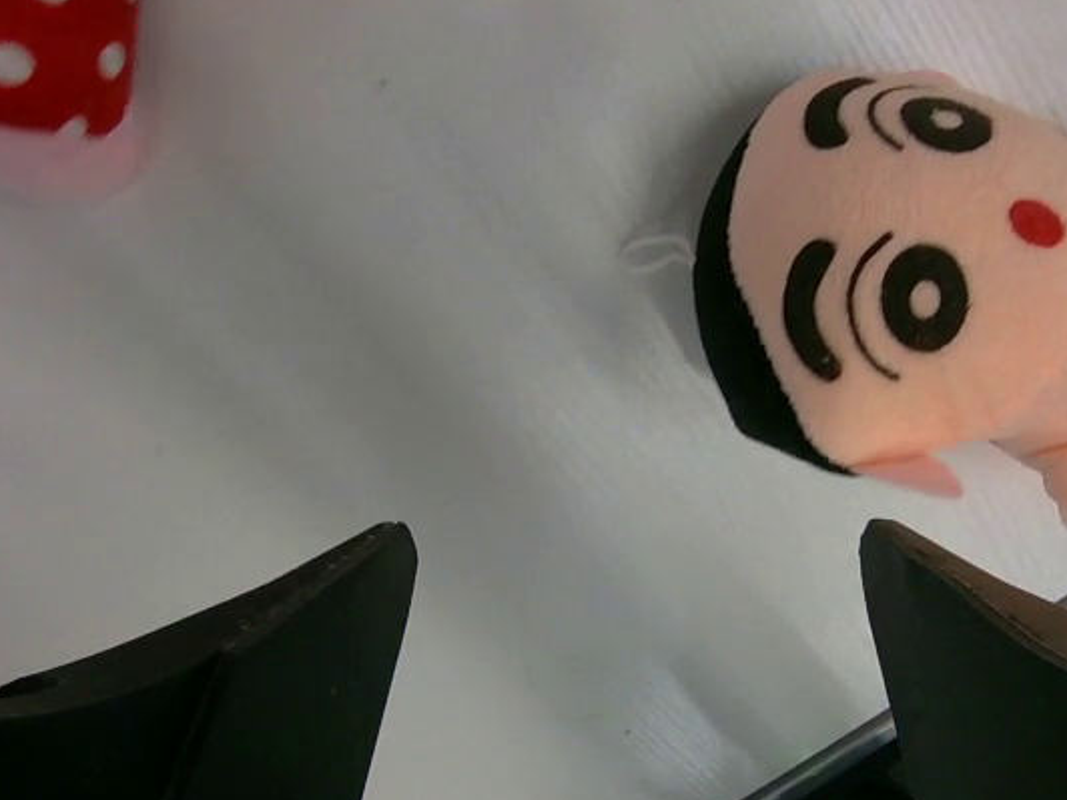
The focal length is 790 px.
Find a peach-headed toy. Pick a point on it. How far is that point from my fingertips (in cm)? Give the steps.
Where the fingertips would meet: at (634, 543), depth ≈ 14.9 cm
Peach-headed toy: at (929, 279), depth ≈ 17.0 cm
Ahead = object depth - fingertip depth = 17.0 - 14.9 = 2.1 cm
Right of the fingertips ≈ 6.4 cm
Down from the fingertips ≈ -5.5 cm
Straight-line distance = √(ahead² + right² + down²) = √(2.1² + 6.4² + (-5.5)²) = 8.7 cm
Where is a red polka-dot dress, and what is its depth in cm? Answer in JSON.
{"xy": [55, 19], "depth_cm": 16.4}
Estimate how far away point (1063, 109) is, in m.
0.243
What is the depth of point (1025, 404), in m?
0.184
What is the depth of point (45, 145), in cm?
18.2
